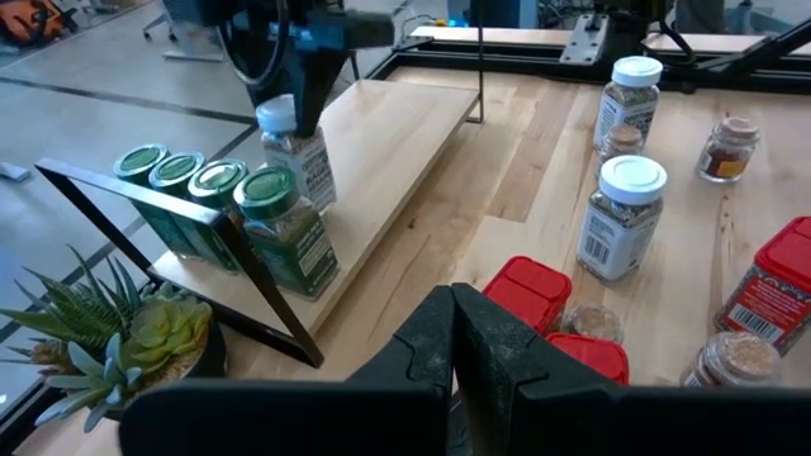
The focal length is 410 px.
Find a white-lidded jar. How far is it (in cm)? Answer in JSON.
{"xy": [626, 207], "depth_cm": 31.1}
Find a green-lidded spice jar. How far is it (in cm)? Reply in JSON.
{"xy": [285, 229], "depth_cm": 28.8}
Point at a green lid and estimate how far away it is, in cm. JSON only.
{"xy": [266, 191], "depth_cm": 28.1}
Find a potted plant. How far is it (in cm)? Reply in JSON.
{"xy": [131, 341], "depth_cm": 29.3}
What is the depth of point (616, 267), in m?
0.352
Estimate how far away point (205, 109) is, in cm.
288.5
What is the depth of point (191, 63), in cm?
357.2
